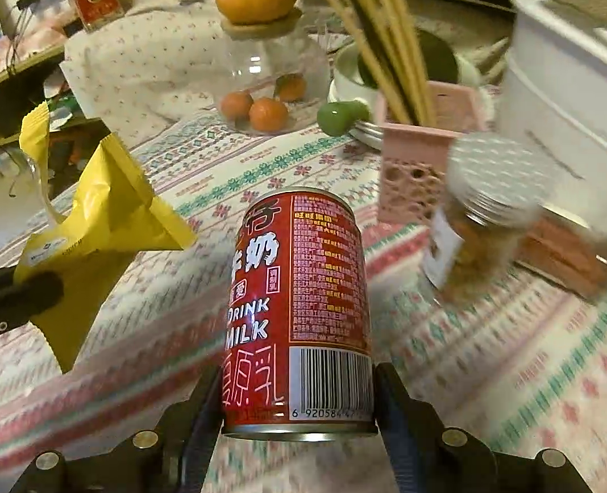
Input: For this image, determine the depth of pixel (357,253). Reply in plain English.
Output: 4.9 inches from the camera.
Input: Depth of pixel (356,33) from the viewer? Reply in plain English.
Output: About 8.0 inches.
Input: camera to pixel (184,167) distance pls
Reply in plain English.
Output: Somewhere near 13.8 inches.
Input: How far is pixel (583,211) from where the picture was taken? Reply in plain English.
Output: 8.6 inches.
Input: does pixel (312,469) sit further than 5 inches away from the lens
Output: yes
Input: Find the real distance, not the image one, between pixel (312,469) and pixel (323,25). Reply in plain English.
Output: ~21.5 inches
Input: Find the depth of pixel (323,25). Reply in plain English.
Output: I'd say 17.9 inches.
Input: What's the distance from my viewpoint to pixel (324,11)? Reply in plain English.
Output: 17.5 inches.
